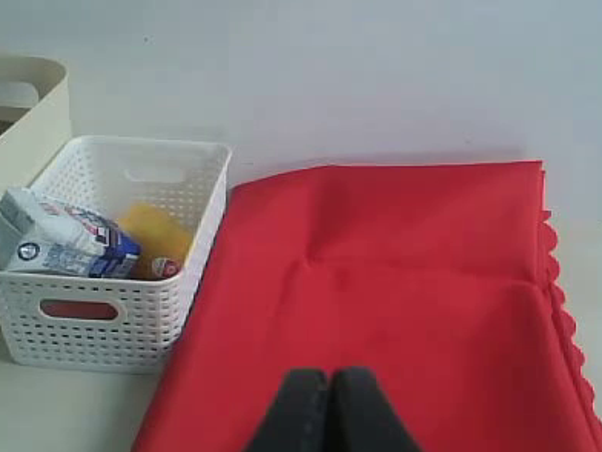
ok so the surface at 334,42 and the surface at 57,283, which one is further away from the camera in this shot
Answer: The surface at 334,42.
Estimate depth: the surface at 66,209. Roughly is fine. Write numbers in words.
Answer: Five hundred fifty-two millimetres.
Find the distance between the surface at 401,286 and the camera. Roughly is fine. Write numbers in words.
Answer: Six hundred thirty-one millimetres.
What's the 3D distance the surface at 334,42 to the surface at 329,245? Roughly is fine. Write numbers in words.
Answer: One hundred eighty-two millimetres.
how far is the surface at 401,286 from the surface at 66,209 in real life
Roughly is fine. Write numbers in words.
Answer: Two hundred seventy-two millimetres.
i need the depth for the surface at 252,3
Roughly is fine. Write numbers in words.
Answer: Six hundred sixty-four millimetres.
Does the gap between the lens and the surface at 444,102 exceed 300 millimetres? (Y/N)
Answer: Y.
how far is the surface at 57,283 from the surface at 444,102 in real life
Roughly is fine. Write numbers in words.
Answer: Three hundred seventy-nine millimetres.
